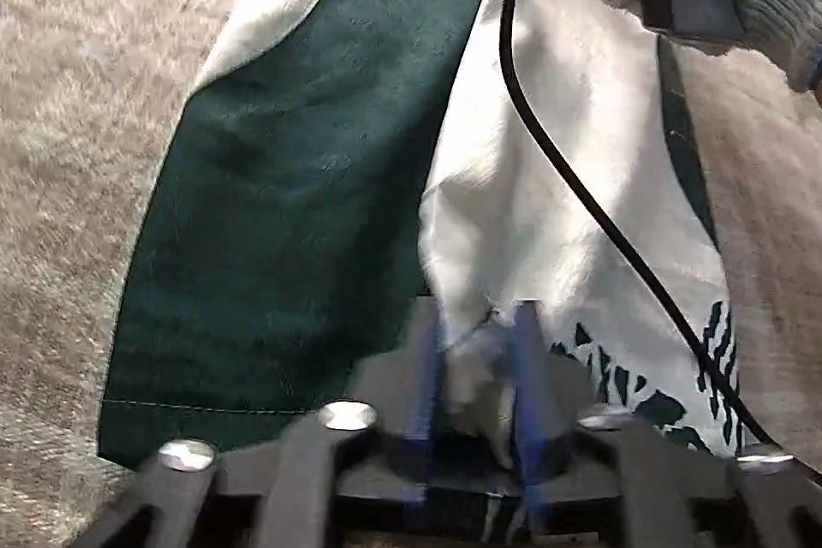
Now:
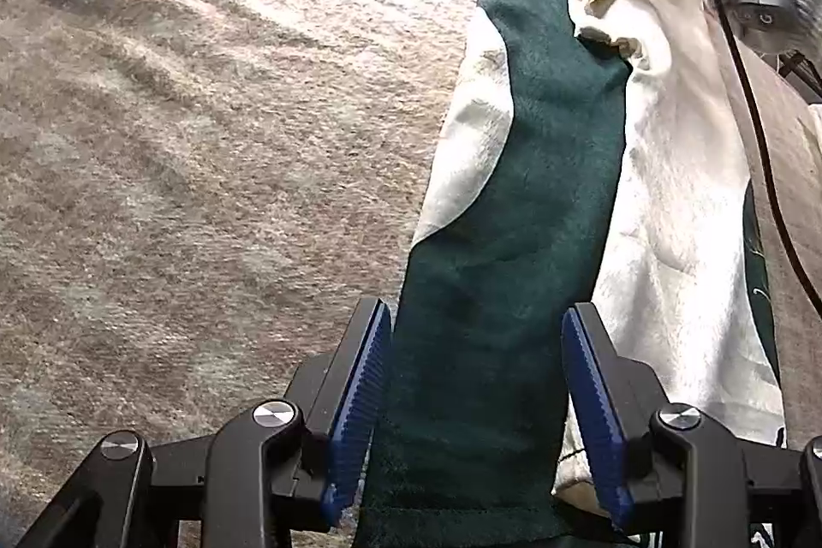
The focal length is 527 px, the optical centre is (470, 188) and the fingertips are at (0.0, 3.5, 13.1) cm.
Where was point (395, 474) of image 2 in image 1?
[138, 362]
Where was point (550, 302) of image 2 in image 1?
[365, 147]
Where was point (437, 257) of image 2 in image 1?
[217, 105]
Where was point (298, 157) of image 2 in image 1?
[90, 33]
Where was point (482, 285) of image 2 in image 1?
[276, 134]
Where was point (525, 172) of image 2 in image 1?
[352, 12]
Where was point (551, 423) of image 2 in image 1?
[365, 300]
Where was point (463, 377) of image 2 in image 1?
[236, 240]
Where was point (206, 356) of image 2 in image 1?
out of view
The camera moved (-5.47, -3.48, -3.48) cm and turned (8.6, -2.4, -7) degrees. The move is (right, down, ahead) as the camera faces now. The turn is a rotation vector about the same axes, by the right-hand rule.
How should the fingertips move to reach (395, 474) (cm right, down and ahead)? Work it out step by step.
In image 1: (138, 362)
Lens distortion: too large to triangulate
Estimated depth ≈ 13.4 cm
Right of the camera ≈ -2.2 cm
Down from the camera ≈ 8.2 cm
Offset = (right, down, depth) - fingertips = (-2.2, 8.2, 13.4) - (0.0, 3.5, 13.1) = (-2.2, 4.7, 0.3) cm
Would closing now pinch that exact spot? no
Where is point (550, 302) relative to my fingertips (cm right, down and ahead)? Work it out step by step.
In image 1: (365, 147)
Lens distortion: small
With the camera's turn undone = (365, 147) rotated by (-8.6, 2.4, 7) degrees = (389, 215)
Shift in x = 389 - 550 = -161 px
Pixels from centre = 389 - 470 = -81 px
Depth = (focal length · move right - pixels from centre · move ahead) / shift = (527 · (-5.47) - (-81) · (-3.48)) / (-161) = (-2882.69 - 281.88) / (-161) = -3164.57 / (-161) = 19.7 cm
Right of the camera ≈ 3.0 cm
Down from the camera ≈ 4.4 cm
Offset = (right, down, depth) - fingertips = (3.0, 4.4, 19.7) - (0.0, 3.5, 13.1) = (3.0, 0.9, 6.6) cm
Would closing now pinch that exact spot? no
